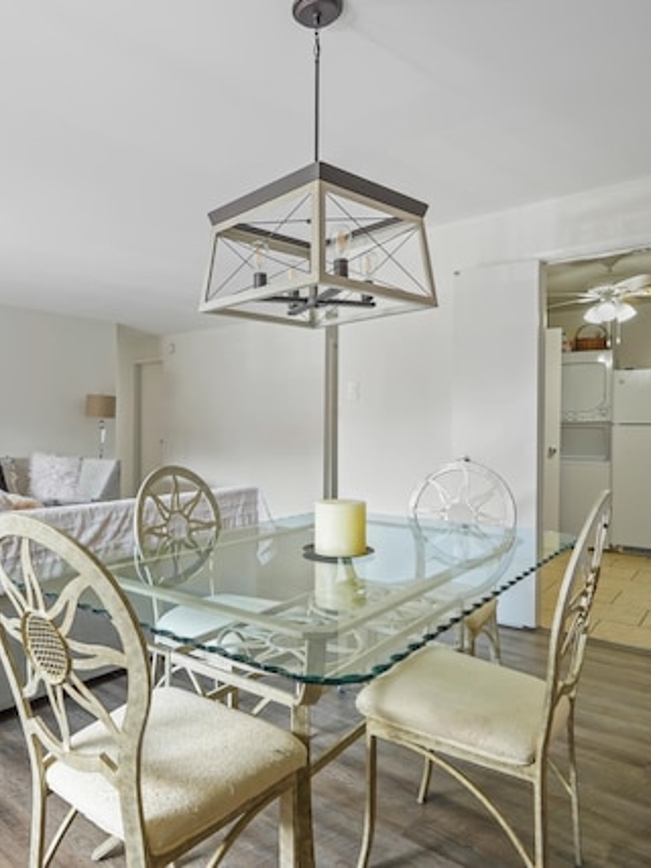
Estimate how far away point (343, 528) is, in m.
1.79
